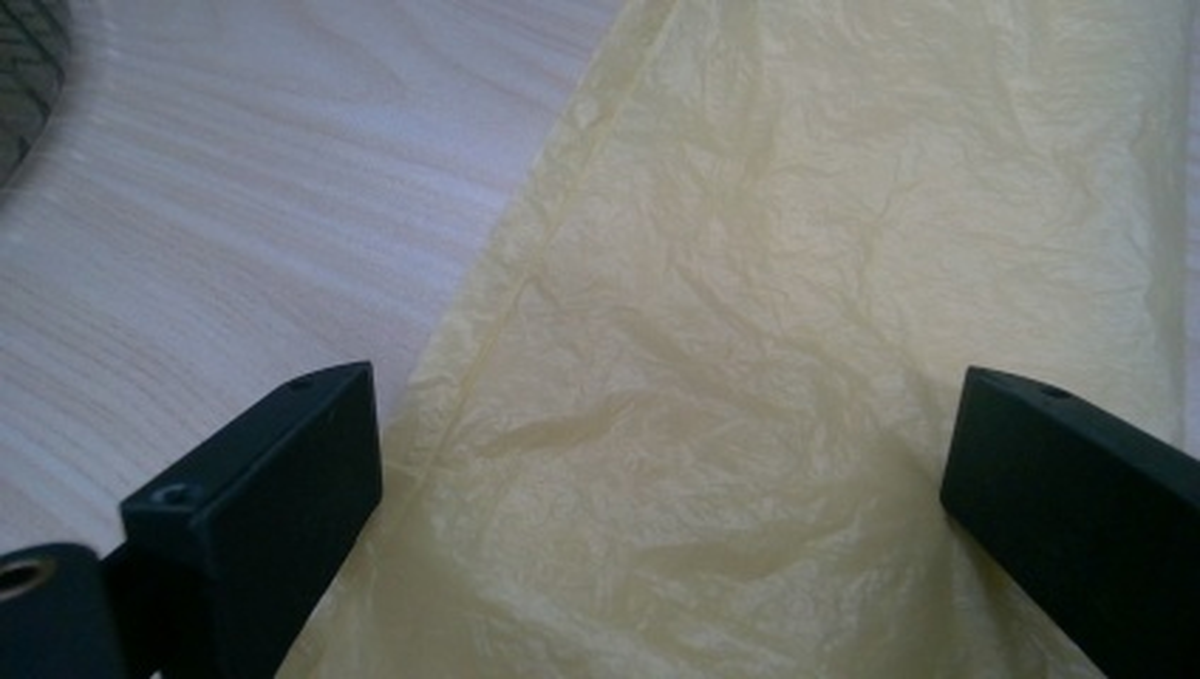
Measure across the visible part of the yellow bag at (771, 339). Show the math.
Actual span ≈ 13.4 cm
Endpoints: (437, 339), (1181, 339)
Span in the image = 1181 - 437 = 744 px
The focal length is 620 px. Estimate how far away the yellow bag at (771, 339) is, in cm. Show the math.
Distance = focal length * actual span / span in the image = 620 * 13.4 / 744 = 11.2 cm
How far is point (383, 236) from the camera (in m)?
0.124
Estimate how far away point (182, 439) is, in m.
0.105
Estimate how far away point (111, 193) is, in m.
0.131
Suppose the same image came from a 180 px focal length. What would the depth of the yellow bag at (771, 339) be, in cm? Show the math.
Distance = focal length * actual span / span in the image = 180 * 13.4 / 744 = 3.2 cm
